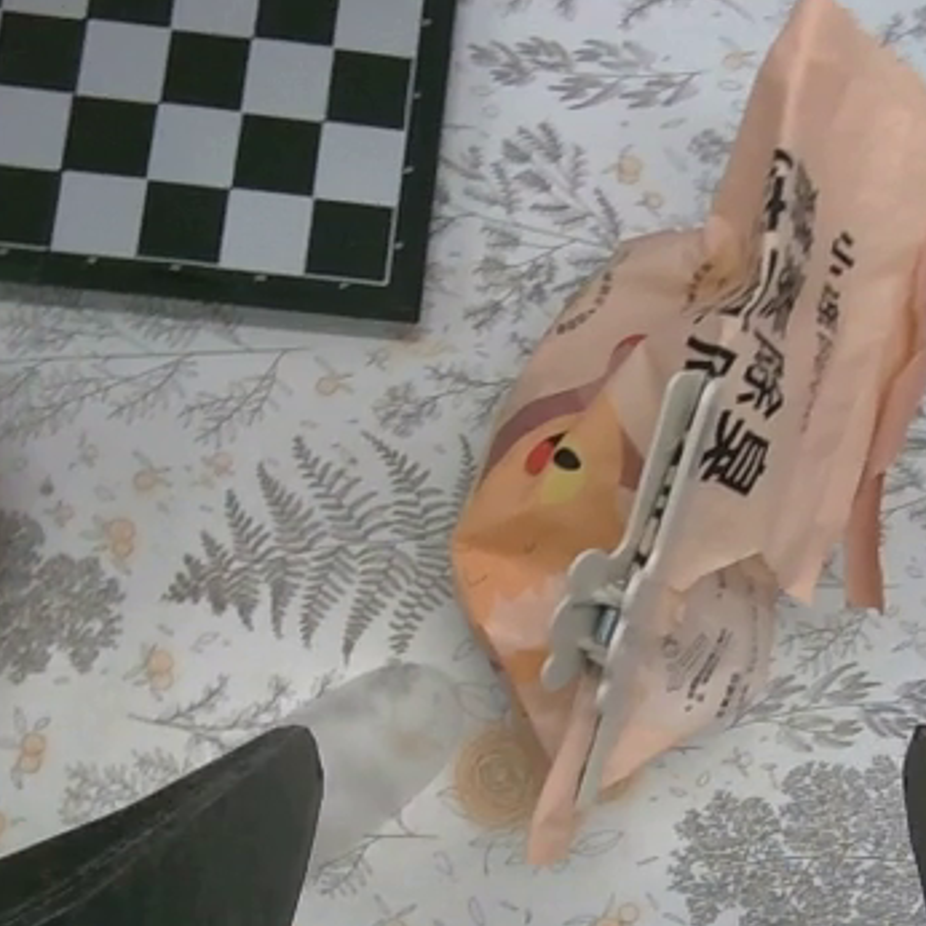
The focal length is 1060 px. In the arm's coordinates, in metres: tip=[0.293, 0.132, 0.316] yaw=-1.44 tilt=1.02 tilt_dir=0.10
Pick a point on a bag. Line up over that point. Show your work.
Bag: at (817, 298)
Spot straight below the gripper: (586, 765)
Offset right in the picture ≈ 0.068 m
Offset up in the picture ≈ 0.141 m
Picture right, in the arm's axes = (cos(yaw), sin(yaw)) = (cos(-1.44), sin(-1.44)) = (0.130, -0.991)
Picture up, in the arm's axes = (-sin(yaw), cos(yaw)) = (0.991, 0.130)
Move = offset right × picture right + offset up × picture up = 0.068 × (0.130, -0.991) + 0.141 × (0.991, 0.130) = (0.149, -0.049) m
New position = tip + move = (0.293, 0.132) + (0.149, -0.049) = (0.442, 0.083) m
Length of the move = √(0.149² + (-0.049)²) = 0.157 m
Lined up to begin with (within 0.02 m)? 0.157 ≥ 0.02, so no
